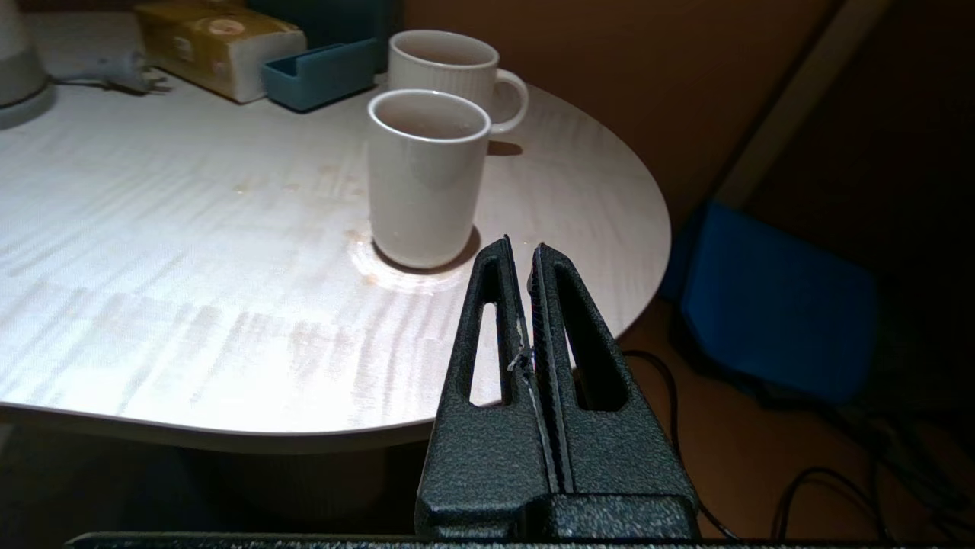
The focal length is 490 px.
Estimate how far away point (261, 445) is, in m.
0.24
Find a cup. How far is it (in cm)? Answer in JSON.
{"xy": [426, 180], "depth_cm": 27.6}
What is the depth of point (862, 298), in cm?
73.9
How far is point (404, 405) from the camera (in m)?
0.26
